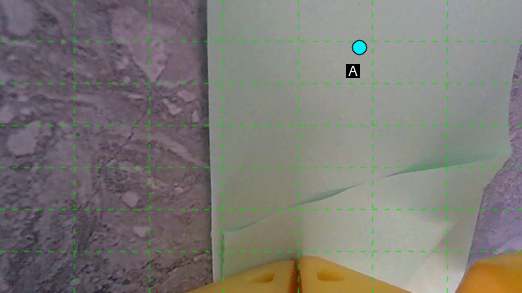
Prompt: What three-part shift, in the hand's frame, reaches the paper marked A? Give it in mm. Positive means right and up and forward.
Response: [14, 54, 11]

